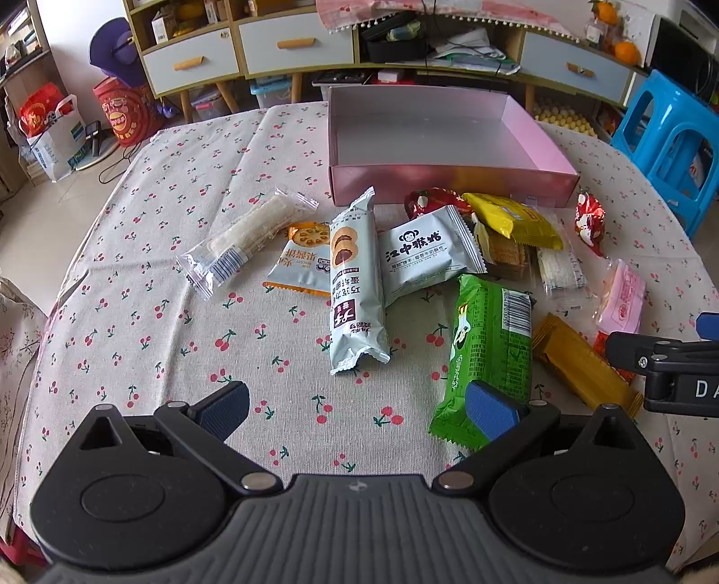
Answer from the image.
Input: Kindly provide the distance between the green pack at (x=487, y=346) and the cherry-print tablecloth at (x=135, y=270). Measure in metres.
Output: 0.317 m
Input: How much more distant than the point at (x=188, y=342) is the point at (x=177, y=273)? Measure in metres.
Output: 0.038 m
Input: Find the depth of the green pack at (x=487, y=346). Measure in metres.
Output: 0.178 m
